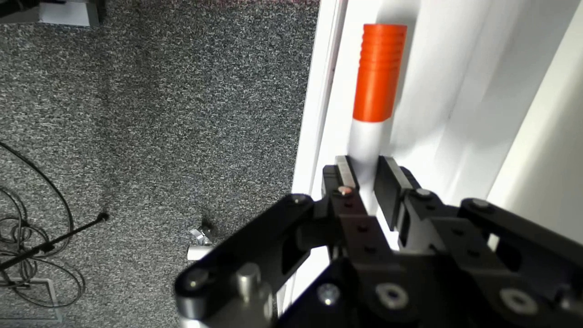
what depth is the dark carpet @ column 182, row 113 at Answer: around 84.0 cm
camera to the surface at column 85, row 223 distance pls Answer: around 96.9 cm
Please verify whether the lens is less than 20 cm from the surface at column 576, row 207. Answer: no
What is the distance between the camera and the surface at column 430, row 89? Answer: around 17.2 cm
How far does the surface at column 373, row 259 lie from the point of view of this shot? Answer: around 8.6 cm
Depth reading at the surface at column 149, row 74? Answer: around 79.1 cm
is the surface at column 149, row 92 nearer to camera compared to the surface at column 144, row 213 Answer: yes
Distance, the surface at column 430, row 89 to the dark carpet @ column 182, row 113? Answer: around 76.5 cm
